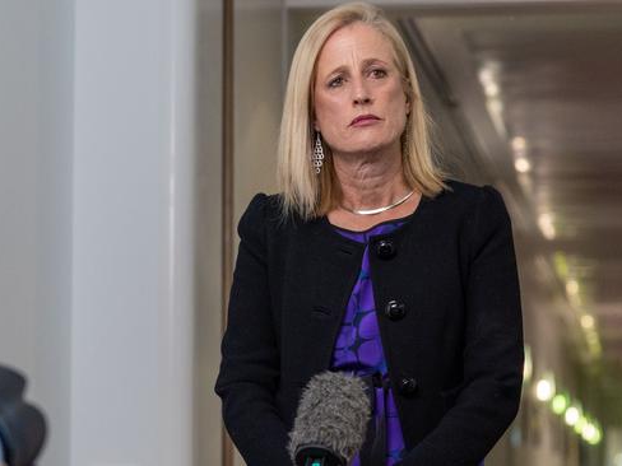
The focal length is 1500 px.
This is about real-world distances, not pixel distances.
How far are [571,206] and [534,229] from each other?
1176 mm

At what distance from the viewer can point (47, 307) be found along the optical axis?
139 inches

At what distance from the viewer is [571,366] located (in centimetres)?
2773

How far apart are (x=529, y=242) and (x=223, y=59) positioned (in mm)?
11316

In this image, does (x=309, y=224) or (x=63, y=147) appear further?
(x=63, y=147)

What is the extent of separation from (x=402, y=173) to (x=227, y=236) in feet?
6.00

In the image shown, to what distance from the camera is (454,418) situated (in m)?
1.94

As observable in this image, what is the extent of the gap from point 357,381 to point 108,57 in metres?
2.14

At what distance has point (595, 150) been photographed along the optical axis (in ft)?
35.7

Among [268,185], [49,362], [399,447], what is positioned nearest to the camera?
[399,447]

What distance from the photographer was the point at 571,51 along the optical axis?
774 centimetres

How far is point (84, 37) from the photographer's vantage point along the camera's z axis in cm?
372

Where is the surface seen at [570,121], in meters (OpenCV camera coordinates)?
(1.72, -0.74, 9.93)

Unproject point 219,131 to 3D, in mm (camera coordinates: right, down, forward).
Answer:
(-238, -265, 3925)

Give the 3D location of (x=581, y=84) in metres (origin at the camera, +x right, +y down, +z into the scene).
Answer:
(1.57, -0.86, 8.69)

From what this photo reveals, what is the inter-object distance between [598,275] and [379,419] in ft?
52.9

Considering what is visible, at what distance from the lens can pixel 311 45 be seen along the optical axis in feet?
7.18

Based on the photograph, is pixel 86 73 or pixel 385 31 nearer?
pixel 385 31

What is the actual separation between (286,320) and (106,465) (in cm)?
164

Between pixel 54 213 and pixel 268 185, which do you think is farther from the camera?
pixel 268 185

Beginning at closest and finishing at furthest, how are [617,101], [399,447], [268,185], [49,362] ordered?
[399,447] → [49,362] → [268,185] → [617,101]

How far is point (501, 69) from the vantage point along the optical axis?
8.26 meters

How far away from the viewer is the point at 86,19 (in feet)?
12.2
